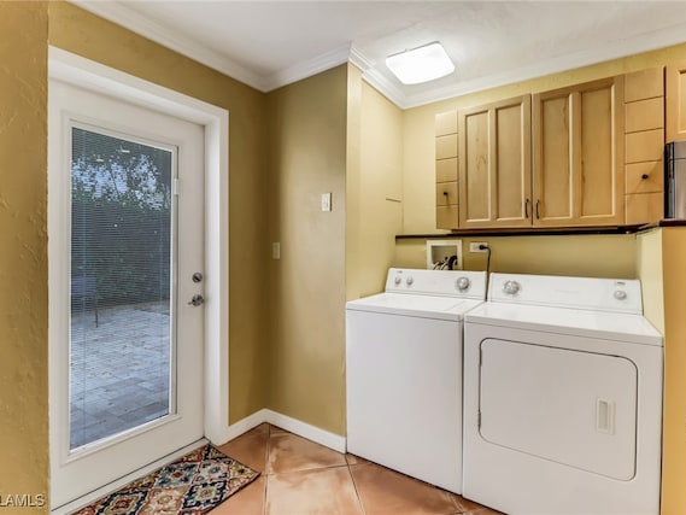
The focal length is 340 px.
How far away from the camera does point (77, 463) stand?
5.48 feet

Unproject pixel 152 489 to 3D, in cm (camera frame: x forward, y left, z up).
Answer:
(177, 98, -119)

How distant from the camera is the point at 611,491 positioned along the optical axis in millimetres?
1374

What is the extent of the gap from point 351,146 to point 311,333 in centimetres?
123

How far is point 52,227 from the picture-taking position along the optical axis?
158 centimetres

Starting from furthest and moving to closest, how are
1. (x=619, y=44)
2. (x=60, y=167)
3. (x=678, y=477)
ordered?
(x=619, y=44) > (x=60, y=167) > (x=678, y=477)

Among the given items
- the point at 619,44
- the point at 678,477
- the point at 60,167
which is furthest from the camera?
the point at 619,44

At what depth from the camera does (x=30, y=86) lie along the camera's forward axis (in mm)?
474

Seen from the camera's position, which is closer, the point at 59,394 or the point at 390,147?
the point at 59,394

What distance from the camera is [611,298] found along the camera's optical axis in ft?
5.77

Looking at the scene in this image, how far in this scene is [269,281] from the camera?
8.14 ft

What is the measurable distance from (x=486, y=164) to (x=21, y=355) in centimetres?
222

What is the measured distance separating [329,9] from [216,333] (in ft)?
6.31

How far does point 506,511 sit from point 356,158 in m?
2.03

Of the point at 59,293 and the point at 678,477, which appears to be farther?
the point at 59,293

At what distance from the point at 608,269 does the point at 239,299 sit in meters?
2.28

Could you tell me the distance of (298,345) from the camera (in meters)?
2.32

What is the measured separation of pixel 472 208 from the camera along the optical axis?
2.16m

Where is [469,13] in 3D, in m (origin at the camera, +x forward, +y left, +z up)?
(1.73, -0.65, 1.24)

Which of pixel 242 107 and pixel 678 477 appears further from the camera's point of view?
pixel 242 107

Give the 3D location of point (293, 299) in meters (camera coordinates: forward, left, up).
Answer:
(2.34, 0.34, -0.29)

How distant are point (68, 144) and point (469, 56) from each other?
7.39 ft

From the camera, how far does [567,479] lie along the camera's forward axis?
145 centimetres
